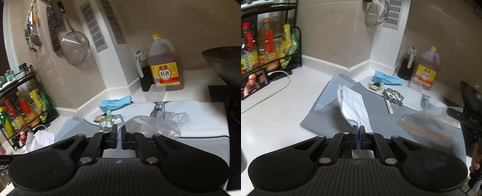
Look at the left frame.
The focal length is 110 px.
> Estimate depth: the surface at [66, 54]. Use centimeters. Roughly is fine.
42
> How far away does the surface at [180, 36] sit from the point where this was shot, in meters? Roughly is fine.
0.41
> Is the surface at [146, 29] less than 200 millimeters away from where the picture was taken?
no
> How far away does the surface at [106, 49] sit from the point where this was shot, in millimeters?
498
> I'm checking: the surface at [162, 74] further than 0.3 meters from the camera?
yes
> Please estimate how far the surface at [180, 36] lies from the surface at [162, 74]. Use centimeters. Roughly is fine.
22
